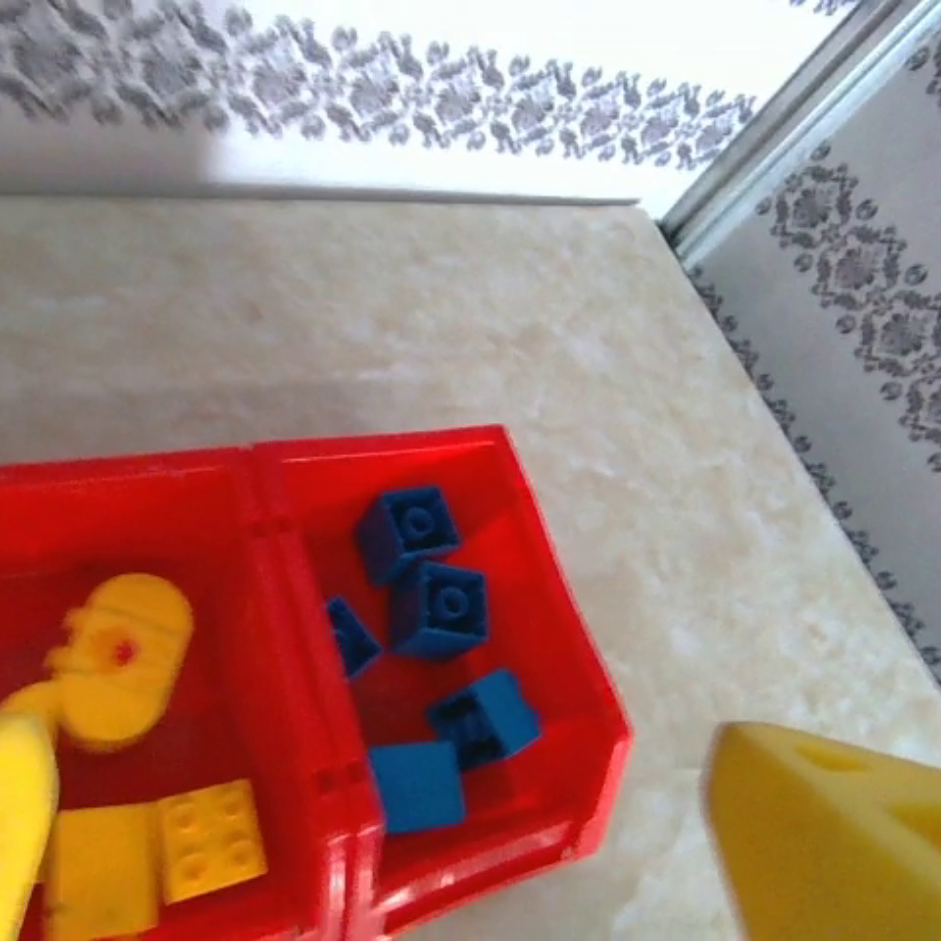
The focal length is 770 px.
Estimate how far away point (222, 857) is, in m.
0.25
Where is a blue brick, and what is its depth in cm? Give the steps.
Position in the image: (487, 716)
Endpoints: (466, 688), (504, 757)
Apparent size = √((504 − 466)² + (757 − 688)²) = 79 px
Physical size ≈ 3.1 cm
Depth = focal length × physical size ÷ apparent size = 770 × 3.1 ÷ 79 = 30.2 cm
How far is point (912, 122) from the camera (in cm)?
51.8
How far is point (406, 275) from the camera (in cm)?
48.4
